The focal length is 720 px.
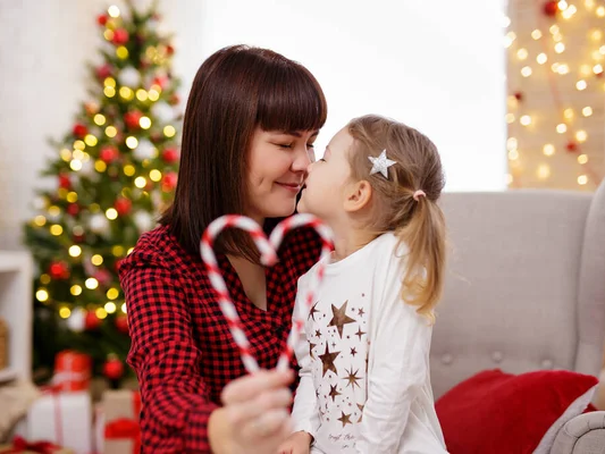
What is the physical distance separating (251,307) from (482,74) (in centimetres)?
288

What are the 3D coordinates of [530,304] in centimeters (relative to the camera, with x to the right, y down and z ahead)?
(66, 23, 211)

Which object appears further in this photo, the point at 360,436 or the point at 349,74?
the point at 349,74

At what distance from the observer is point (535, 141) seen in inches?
152

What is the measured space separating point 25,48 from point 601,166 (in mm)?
3046

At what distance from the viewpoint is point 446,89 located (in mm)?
4065

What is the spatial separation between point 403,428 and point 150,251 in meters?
0.59

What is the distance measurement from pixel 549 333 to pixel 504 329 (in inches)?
4.9

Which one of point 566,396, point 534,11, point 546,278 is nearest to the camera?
point 566,396

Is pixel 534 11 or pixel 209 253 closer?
pixel 209 253

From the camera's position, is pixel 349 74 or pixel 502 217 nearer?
pixel 502 217

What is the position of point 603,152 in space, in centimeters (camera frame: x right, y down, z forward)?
(155, -38, 373)

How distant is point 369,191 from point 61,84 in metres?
3.04

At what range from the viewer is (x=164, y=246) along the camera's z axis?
1.47 metres

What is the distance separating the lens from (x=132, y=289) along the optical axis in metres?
1.37

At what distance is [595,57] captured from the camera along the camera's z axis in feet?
12.2

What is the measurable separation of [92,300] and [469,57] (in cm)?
240

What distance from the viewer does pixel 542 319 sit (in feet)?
6.88

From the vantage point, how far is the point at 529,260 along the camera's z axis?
2133 mm

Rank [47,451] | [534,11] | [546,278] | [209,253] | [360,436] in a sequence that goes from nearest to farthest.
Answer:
[209,253]
[360,436]
[546,278]
[47,451]
[534,11]

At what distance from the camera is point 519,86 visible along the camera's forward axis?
12.8 feet

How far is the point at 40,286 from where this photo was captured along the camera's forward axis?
3409mm

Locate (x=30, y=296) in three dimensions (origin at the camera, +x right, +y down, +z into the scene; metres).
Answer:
(-1.14, 0.29, 3.00)
